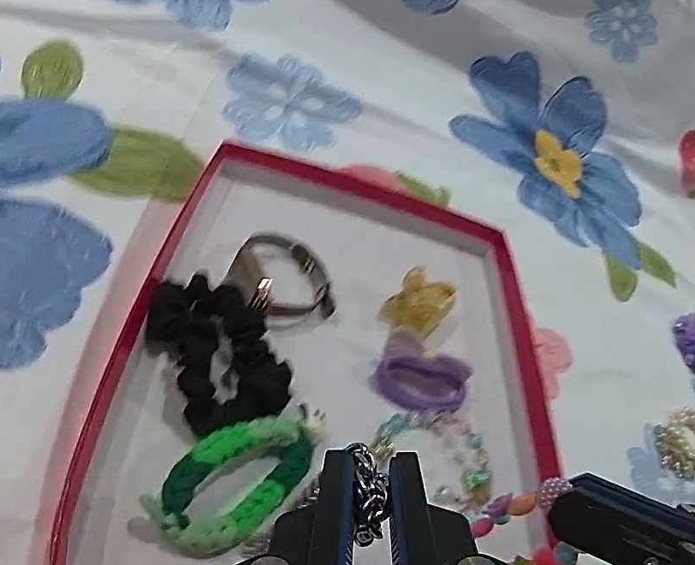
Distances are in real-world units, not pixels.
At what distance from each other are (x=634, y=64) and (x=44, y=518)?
71.9 centimetres

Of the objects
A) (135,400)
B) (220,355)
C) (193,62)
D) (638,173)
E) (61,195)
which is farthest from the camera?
(638,173)

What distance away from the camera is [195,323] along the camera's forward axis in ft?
0.770

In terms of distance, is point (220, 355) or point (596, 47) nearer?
point (220, 355)

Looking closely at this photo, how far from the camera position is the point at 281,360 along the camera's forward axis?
259 millimetres

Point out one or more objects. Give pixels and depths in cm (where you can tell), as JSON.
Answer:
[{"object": "silver chain", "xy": [368, 508]}, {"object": "pearl scrunchie", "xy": [685, 443], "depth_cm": 33.9}, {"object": "red-rimmed shallow box", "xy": [111, 401], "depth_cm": 19.8}, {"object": "green braided band", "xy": [231, 482]}, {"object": "black scrunchie", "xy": [222, 353], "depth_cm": 23.7}]

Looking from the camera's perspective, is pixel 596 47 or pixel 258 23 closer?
pixel 258 23

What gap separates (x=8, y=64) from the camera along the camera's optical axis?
30.1 centimetres

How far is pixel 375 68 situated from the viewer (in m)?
0.472

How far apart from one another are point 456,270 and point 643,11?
1.529ft

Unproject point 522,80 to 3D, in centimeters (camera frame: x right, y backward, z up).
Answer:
(19.3, -54.0, 23.1)

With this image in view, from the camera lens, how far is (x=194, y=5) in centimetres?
39.9

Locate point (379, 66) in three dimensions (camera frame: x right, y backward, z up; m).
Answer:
(0.029, -0.475, 0.208)

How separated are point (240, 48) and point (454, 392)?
323 mm

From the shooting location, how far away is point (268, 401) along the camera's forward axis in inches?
8.90

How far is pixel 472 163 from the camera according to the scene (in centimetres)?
46.4

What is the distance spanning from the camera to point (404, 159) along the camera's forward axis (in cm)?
42.2

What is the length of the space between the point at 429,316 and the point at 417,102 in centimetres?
26.7
